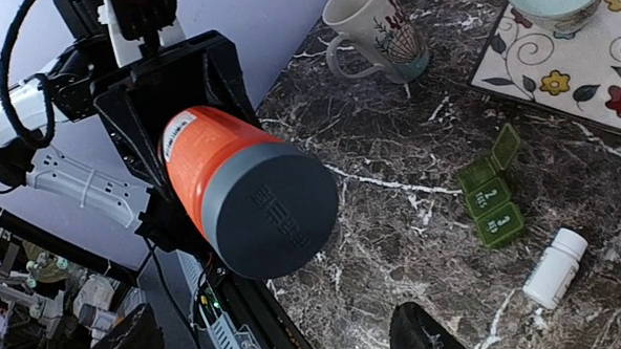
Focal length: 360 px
Input: Knock the white bottle located at column 552, row 277 into the mug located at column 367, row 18: which way does the mug go on camera, right or left?
A. right
B. left
Output: B
Input: Sorting the white bottle located at column 552, row 277 and the mug by pixel x in descending order, which comes first, the mug or the white bottle located at column 552, row 277?
A. the mug
B. the white bottle
Output: B
Input: Is it correct to say that the white bottle located at column 552, row 277 sits nearer to the camera than the mug?
A. no
B. yes
Output: B
Input: Suppose a cable pulls the mug and the white bottle located at column 552, row 277 toward the lens at the same speed. Does the mug arrive first?
A. yes
B. no
Output: B
